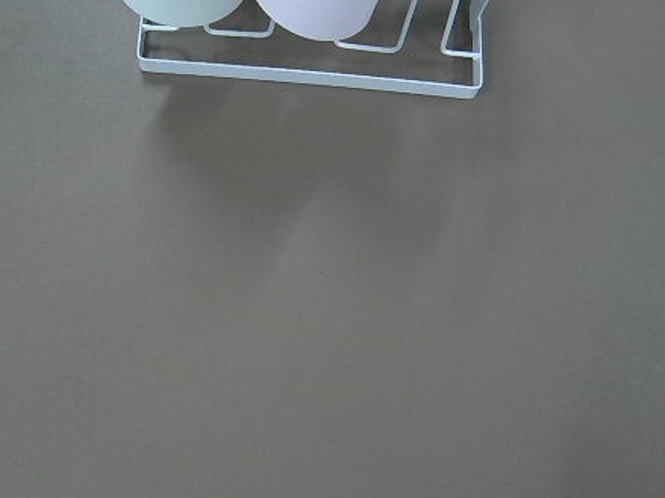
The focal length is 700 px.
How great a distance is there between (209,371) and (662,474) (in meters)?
0.270

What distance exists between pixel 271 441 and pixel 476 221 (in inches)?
7.35

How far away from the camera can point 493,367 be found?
0.428 metres

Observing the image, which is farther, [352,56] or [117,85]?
[352,56]

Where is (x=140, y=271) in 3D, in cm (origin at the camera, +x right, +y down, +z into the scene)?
(-11.4, 1.4, 41.4)

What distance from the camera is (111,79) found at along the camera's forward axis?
448 mm

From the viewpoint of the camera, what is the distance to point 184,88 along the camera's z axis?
453 mm

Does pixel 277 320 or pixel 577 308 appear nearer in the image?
pixel 277 320

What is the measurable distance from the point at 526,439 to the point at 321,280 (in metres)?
0.150

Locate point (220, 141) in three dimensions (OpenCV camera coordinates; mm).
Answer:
(-72, -69, 446)

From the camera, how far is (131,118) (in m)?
0.442

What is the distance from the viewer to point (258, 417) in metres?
0.400

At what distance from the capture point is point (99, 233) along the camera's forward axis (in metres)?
0.417

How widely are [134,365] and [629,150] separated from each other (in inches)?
13.86

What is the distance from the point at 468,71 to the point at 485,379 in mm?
208

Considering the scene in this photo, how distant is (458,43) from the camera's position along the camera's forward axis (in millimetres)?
493

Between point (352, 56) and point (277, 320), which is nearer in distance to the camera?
point (277, 320)

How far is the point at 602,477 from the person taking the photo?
0.418 meters

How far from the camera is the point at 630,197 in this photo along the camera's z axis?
0.476m

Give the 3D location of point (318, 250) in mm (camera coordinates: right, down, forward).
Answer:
(-9, 1, 434)

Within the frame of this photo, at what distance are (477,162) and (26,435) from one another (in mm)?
319
